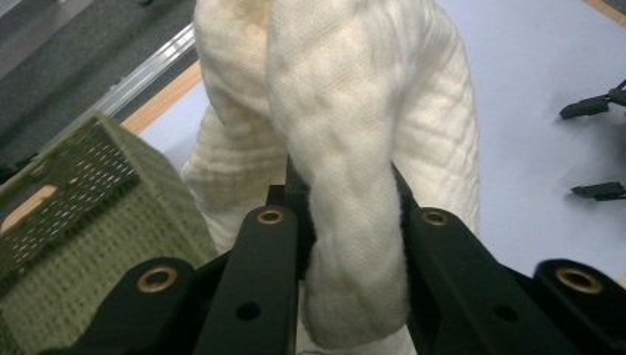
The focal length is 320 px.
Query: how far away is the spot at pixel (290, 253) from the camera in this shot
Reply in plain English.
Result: Measured from the camera, the spot at pixel (290, 253) is 6.6cm away.
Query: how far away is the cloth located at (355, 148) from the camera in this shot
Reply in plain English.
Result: Measured from the camera, the cloth located at (355, 148) is 7.4cm away.
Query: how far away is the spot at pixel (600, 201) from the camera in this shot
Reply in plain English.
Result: Measured from the camera, the spot at pixel (600, 201) is 35.3cm away.
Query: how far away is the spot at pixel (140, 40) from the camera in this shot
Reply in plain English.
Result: Measured from the camera, the spot at pixel (140, 40) is 124.2cm away.
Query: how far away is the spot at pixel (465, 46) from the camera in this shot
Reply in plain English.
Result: Measured from the camera, the spot at pixel (465, 46) is 40.8cm away.
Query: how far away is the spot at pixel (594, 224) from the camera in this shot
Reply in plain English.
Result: Measured from the camera, the spot at pixel (594, 224) is 34.8cm away.
